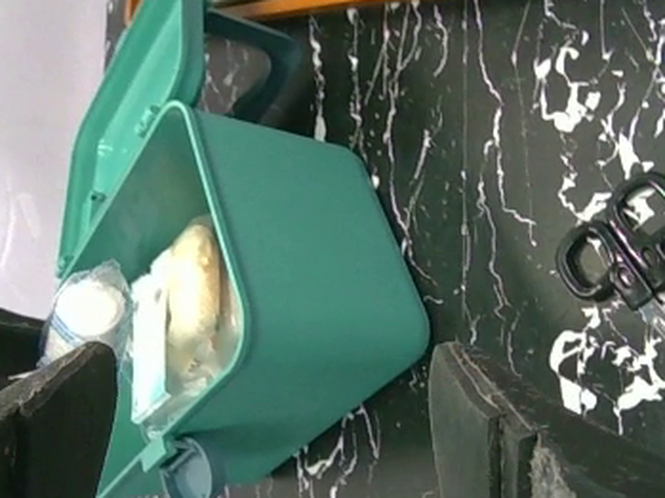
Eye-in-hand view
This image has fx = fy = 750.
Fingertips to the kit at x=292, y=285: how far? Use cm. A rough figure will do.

My estimate: 20 cm.

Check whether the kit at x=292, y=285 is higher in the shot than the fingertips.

Yes.

